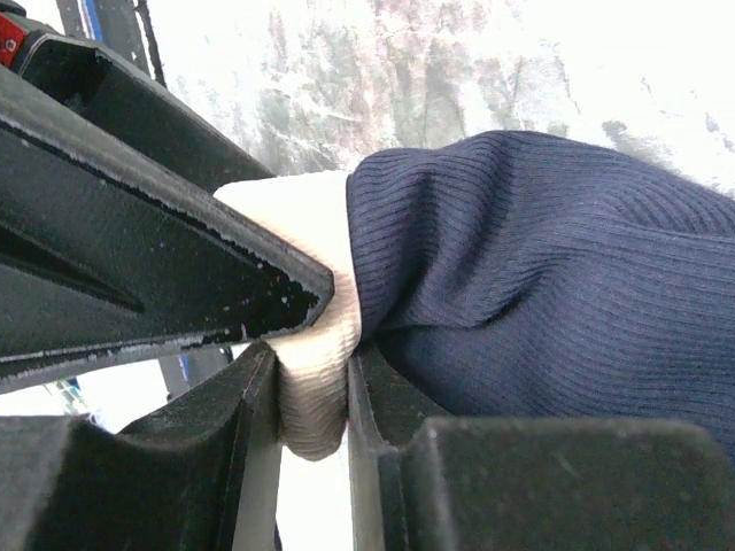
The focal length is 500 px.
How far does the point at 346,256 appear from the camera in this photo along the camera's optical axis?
110 mm

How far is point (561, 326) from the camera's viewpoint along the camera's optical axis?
0.359 feet

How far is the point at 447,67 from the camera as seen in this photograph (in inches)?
5.19

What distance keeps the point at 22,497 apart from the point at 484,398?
0.352 ft

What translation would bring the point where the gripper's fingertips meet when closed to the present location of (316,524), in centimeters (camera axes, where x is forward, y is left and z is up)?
(11.6, 1.2, -11.5)

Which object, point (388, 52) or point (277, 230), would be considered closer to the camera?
point (277, 230)

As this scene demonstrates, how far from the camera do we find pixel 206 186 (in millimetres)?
160

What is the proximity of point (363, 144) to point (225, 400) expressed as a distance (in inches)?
4.01

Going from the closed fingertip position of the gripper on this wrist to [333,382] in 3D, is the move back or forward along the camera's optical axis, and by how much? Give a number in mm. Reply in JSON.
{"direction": "back", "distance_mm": 33}

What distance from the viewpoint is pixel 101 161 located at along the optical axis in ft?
0.24

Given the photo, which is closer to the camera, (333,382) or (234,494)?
(234,494)

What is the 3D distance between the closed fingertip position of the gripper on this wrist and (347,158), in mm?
61

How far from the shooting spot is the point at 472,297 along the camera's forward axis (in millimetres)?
117

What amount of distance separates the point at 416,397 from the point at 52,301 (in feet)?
0.22

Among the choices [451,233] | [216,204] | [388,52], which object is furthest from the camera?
[388,52]

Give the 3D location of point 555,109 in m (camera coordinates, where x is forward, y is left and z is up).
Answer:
(0.115, -0.042, 0.038)

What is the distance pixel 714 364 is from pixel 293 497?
9.23 inches

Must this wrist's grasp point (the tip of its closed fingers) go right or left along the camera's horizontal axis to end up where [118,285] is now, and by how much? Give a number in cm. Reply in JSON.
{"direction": "left", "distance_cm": 3.0}

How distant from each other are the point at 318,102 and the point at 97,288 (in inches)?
4.31

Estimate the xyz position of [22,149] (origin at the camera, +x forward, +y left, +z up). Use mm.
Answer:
(75, 55, 20)

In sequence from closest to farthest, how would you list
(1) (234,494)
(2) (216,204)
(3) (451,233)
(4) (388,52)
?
(1) (234,494) → (2) (216,204) → (3) (451,233) → (4) (388,52)

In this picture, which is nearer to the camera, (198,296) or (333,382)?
(198,296)

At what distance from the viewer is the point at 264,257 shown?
9.2 cm

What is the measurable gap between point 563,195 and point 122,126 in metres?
0.13

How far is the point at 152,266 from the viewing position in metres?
0.09

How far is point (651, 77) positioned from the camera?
0.10m

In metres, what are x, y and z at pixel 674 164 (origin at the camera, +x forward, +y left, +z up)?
(0.102, -0.061, 0.022)
